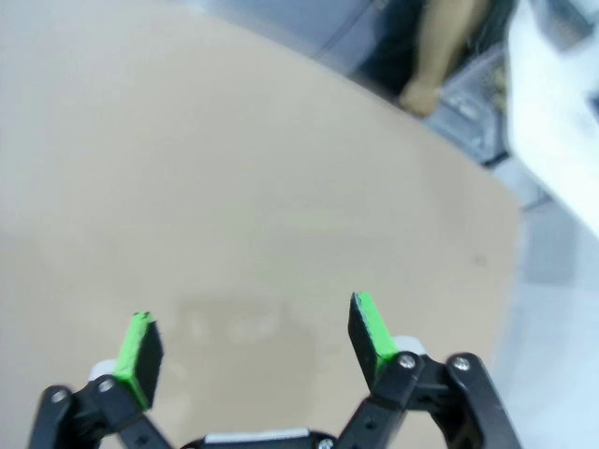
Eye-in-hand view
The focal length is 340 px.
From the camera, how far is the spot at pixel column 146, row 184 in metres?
~0.351 m
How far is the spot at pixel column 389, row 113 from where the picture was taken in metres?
~0.442 m
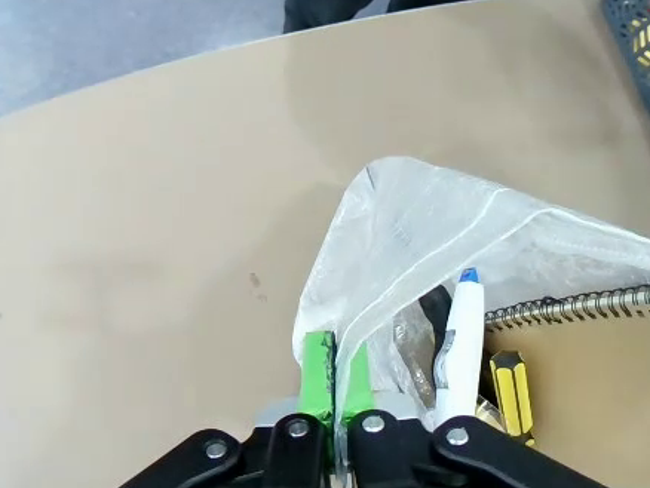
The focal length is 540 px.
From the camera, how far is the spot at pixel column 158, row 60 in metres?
~1.285 m
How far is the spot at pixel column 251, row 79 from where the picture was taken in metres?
~0.381 m
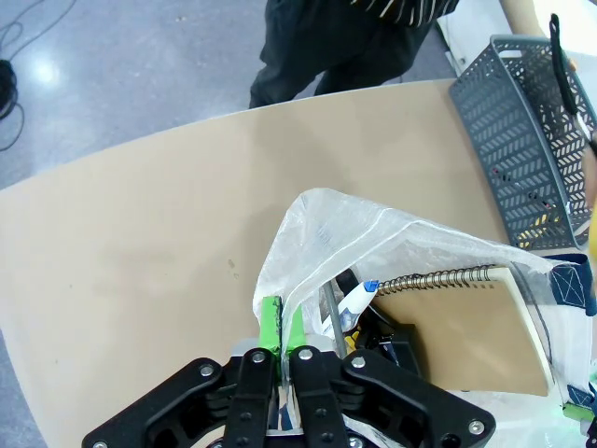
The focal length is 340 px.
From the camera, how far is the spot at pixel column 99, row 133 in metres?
~1.213 m
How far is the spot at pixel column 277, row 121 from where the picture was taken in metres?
~0.394 m
